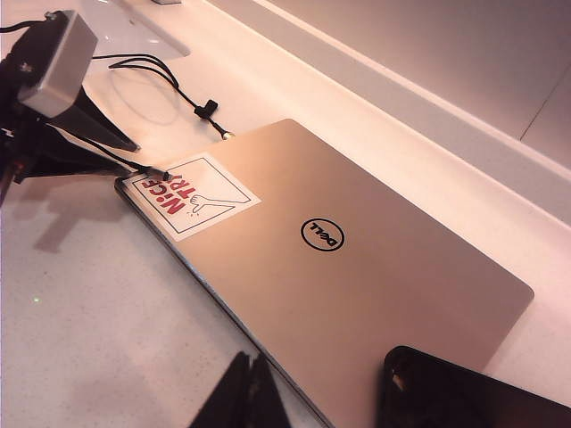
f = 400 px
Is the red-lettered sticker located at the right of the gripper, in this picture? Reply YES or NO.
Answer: NO
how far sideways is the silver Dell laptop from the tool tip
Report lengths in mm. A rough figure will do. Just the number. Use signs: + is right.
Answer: +39
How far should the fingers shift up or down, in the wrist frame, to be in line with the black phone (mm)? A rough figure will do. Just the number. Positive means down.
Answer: +158
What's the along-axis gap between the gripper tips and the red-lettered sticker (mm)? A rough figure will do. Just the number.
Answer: 263
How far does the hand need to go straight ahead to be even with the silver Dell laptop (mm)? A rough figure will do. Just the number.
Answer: 199
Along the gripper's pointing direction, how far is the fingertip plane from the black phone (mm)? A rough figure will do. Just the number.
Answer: 106
